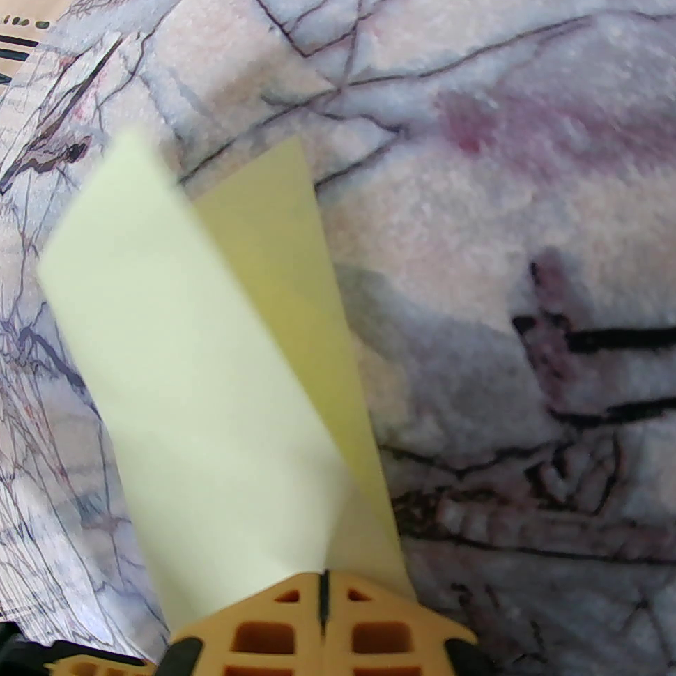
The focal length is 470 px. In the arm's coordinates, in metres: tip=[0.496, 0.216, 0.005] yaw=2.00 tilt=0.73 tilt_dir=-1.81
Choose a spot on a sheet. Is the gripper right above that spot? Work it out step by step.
Sheet: pixel (204, 380)
Spot straight below the gripper: (343, 552)
Offset right in the image: about -0.040 m
Offset up in the image: about 0.035 m
Image right, in the arm's axes = (cos(yaw), sin(yaw)) = (cos(2.00), sin(2.00)) = (-0.416, 0.909)
Image up, in the arm's axes = (-sin(yaw), cos(yaw)) = (-0.909, -0.416)
Move = offset right * image right + offset up * image up = -0.040 * (-0.416, 0.909) + 0.035 * (-0.909, -0.416) = (-0.015, -0.051) m
Target = tip + move = (0.496, 0.216) + (-0.015, -0.051) = (0.481, 0.165) m
Length of the move = sqrt((-0.015)^2 + (-0.051)^2) = 0.053 m
Lined up (within 0.02 m)? 0.053 >= 0.02, so no
